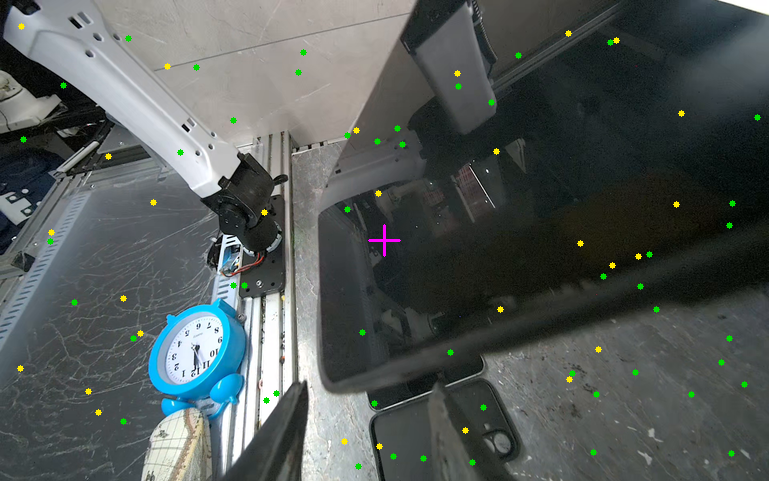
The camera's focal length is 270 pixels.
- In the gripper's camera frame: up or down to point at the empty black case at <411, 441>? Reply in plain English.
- Camera frame says down.
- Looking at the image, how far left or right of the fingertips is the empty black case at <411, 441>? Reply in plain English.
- Should be 2 in to the right.
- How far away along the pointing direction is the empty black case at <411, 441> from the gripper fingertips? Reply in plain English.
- 4 in from the fingertips.
